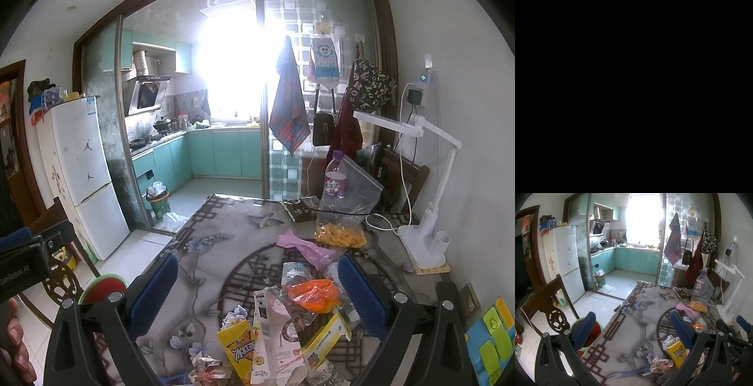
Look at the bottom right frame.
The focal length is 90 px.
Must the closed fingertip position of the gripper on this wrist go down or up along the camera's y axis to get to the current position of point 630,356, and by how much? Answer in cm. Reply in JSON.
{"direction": "down", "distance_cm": 25.7}

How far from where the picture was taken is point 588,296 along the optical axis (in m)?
1.766

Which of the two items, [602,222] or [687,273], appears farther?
[602,222]

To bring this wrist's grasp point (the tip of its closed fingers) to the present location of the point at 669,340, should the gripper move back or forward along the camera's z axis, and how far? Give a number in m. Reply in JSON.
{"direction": "forward", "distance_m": 0.186}

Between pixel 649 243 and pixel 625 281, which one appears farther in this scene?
pixel 649 243

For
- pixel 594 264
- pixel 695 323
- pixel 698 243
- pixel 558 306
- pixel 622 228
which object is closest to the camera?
pixel 695 323

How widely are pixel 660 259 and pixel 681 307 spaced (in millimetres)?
802

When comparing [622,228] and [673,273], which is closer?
[673,273]

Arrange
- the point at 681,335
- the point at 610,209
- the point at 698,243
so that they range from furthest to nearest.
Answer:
1. the point at 610,209
2. the point at 698,243
3. the point at 681,335

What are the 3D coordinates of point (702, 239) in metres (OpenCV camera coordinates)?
(0.785, -0.528, 0.720)

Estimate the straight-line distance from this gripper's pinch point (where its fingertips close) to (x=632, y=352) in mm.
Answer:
309

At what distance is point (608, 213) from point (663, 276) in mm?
2739

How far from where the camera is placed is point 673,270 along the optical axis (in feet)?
3.854

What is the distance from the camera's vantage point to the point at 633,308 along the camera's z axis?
54.8cm

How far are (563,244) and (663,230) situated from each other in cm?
150.0

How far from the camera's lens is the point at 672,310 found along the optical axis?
53.9cm

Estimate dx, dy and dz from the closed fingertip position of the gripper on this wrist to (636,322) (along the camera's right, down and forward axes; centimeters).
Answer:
(1.7, 15.9, 33.1)

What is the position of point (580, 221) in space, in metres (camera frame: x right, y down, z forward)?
(-1.015, -1.229, 1.183)

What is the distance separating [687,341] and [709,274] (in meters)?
1.195

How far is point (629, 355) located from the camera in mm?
299

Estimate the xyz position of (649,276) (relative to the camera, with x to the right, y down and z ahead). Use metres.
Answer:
(0.463, -0.281, 2.693)

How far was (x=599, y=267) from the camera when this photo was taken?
2.213 m

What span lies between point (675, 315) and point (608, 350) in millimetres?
358

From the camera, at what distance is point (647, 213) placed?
2.275m

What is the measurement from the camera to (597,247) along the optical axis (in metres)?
2.182

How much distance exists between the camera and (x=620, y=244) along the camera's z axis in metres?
2.759

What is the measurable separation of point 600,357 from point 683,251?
1.262 metres
